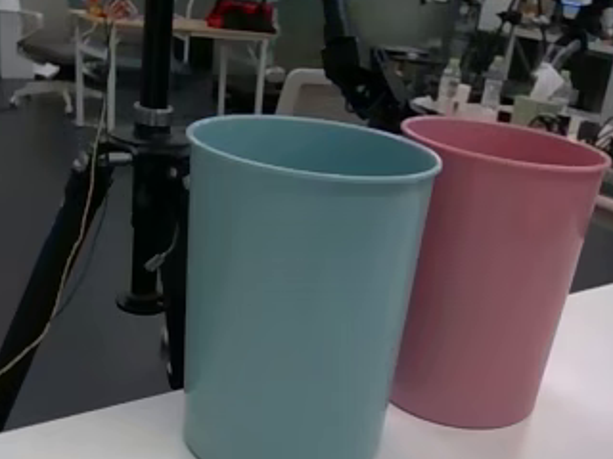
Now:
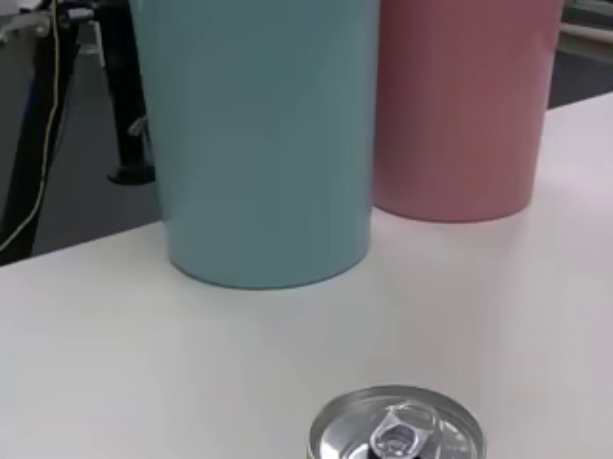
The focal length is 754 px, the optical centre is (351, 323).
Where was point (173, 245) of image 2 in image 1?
[191, 425]
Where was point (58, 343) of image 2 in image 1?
out of view
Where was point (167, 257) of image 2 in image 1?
[183, 436]
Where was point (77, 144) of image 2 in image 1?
hidden
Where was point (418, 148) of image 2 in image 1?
[435, 356]
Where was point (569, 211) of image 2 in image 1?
[569, 425]
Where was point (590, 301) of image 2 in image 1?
out of view
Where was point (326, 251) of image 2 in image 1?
out of view
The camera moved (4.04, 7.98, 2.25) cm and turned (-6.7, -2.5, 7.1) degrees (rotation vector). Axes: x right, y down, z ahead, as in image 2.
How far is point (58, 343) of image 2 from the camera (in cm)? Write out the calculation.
Match in image 1: out of view, so can't triangulate
Depth by eye: about 44.8 cm
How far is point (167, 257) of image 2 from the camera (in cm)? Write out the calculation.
Match in image 1: (183, 436)
Lens distortion: small
With the camera's turn undone = (183, 436) rotated by (6.7, 2.5, -7.1) degrees = (228, 364)
Shift in y = 364 - 257 = 107 px
Pixels from centre = 364 - 323 = 41 px
Depth = (focal length * move down - pixels from centre * move ahead) / shift = (754 * 7.98 - 41 * 2.25) / 107 = (6016.92 - 92.25) / 107 = 5924.67 / 107 = 55.4 cm
